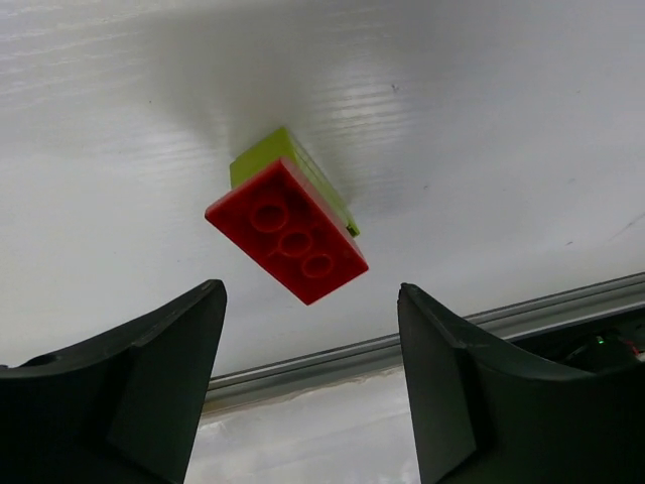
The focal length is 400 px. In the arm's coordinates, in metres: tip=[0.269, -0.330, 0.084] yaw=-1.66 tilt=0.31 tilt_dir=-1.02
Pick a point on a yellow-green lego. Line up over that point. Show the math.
Yellow-green lego: pixel (278, 145)
Where the gripper would land: (300, 271)
Gap right in the picture: about 0.001 m
Gap up in the picture: about 0.032 m
Picture right, in the arm's axes = (cos(yaw), sin(yaw)) = (cos(-1.66), sin(-1.66)) = (-0.089, -0.996)
Picture up, in the arm's axes = (-sin(yaw), cos(yaw)) = (0.996, -0.089)
Move = gap right * picture right + gap up * picture up = 0.001 * (-0.089, -0.996) + 0.032 * (0.996, -0.089) = (0.032, -0.004) m
Goal = tip + move = (0.269, -0.330) + (0.032, -0.004) = (0.301, -0.334) m
Distance to move = sqrt(0.032^2 + (-0.004)^2) = 0.032 m
Lined up before the move (within 0.02 m)? 0.032 >= 0.02, so no
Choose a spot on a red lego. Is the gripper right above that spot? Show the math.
Red lego: pixel (276, 217)
Where the gripper would land: (300, 271)
Gap right in the picture: about -0.007 m
Gap up in the picture: about 0.026 m
Picture right, in the arm's axes = (cos(yaw), sin(yaw)) = (cos(-1.66), sin(-1.66)) = (-0.089, -0.996)
Picture up, in the arm's axes = (-sin(yaw), cos(yaw)) = (0.996, -0.089)
Move = gap right * picture right + gap up * picture up = -0.007 * (-0.089, -0.996) + 0.026 * (0.996, -0.089) = (0.027, 0.005) m
Goal = tip + move = (0.269, -0.330) + (0.027, 0.005) = (0.296, -0.325) m
Distance to move = sqrt(0.027^2 + 0.005^2) = 0.027 m
Lined up (within 0.02 m)? 0.027 >= 0.02, so no
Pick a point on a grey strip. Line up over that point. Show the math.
Grey strip: pixel (576, 307)
Where the gripper would land: (300, 271)
Gap right in the picture: about 0.255 m
Gap up in the picture: about -0.156 m
Picture right, in the arm's axes = (cos(yaw), sin(yaw)) = (cos(-1.66), sin(-1.66)) = (-0.089, -0.996)
Picture up, in the arm's axes = (-sin(yaw), cos(yaw)) = (0.996, -0.089)
Move = gap right * picture right + gap up * picture up = 0.255 * (-0.089, -0.996) + (-0.156) * (0.996, -0.089) = (-0.178, -0.240) m
Goal = tip + move = (0.269, -0.330) + (-0.178, -0.240) = (0.091, -0.570) m
Distance to move = sqrt((-0.178)^2 + (-0.240)^2) = 0.299 m
Lined up before the move (within 0.02 m)? 0.299 >= 0.02, so no
